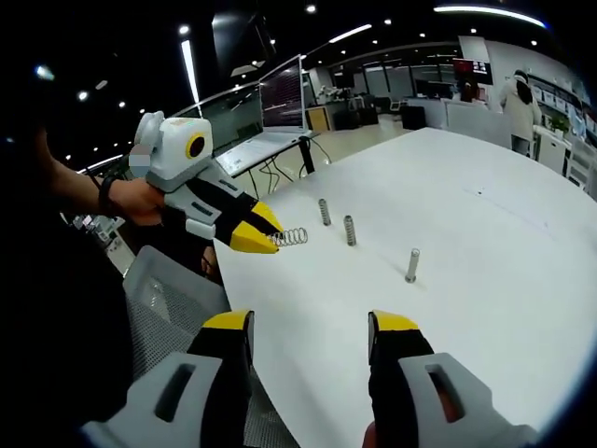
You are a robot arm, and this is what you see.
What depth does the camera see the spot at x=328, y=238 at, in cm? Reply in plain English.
The spot at x=328, y=238 sits 37.6 centimeters from the camera.
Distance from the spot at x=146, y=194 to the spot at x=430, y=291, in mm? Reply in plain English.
The estimated distance from the spot at x=146, y=194 to the spot at x=430, y=291 is 378 millimeters.
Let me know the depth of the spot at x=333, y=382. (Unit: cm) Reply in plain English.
Looking through the camera, the spot at x=333, y=382 is about 17.4 centimeters away.
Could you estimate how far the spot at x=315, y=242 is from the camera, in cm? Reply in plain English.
Along the camera's viewing axis, the spot at x=315, y=242 is 37.8 centimeters out.
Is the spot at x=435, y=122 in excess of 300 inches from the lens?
no
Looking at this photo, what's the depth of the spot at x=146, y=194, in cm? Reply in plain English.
Seen from the camera, the spot at x=146, y=194 lies at a depth of 16.5 centimeters.
